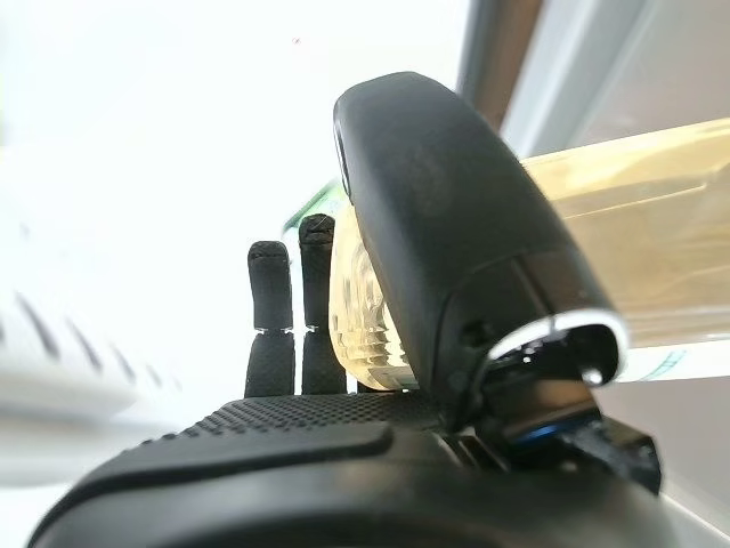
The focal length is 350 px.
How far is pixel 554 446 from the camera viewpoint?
50 millimetres

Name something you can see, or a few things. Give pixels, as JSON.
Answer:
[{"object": "bottle", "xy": [672, 194]}]

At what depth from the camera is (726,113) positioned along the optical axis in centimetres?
18.9

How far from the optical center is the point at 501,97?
0.341m
